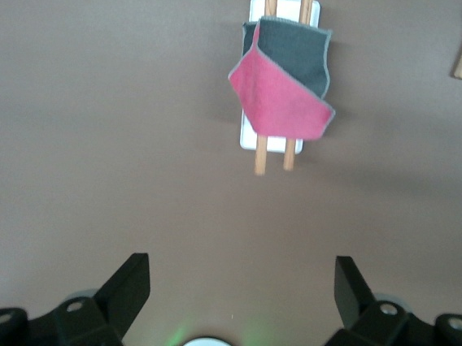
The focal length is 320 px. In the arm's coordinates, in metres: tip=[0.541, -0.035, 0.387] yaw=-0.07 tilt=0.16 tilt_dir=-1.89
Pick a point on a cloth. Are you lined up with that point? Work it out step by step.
Cloth: at (279, 80)
Where the gripper would land: (262, 153)
Error right in the picture ~ 0.022 m
Error up in the picture ~ 0.094 m
Picture right, in the arm's axes = (cos(yaw), sin(yaw)) = (cos(-0.07), sin(-0.07)) = (0.998, -0.070)
Picture up, in the arm's axes = (-sin(yaw), cos(yaw)) = (0.070, 0.998)
Move = error right * picture right + error up * picture up = 0.022 * (0.998, -0.070) + 0.094 * (0.070, 0.998) = (0.029, 0.092) m
Goal = tip + move = (0.541, -0.035) + (0.029, 0.092) = (0.570, 0.057) m
Length of the move = sqrt(0.029**2 + 0.092**2) = 0.096 m
Lined up (within 0.02 m)? 0.096 >= 0.02, so no
